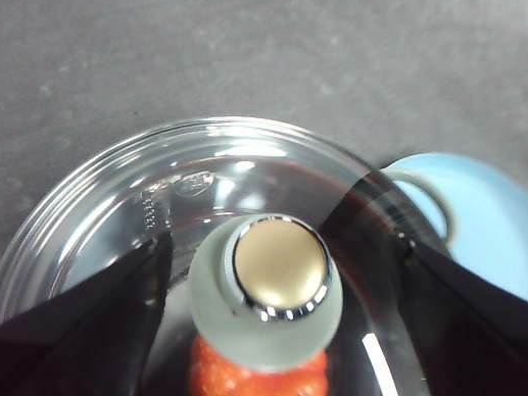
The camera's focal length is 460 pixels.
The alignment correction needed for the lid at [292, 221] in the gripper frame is 0.5 cm right and 2.9 cm down.
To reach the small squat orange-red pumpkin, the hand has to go left.
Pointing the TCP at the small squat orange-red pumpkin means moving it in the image down.
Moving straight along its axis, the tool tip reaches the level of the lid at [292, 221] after 6.5 cm.
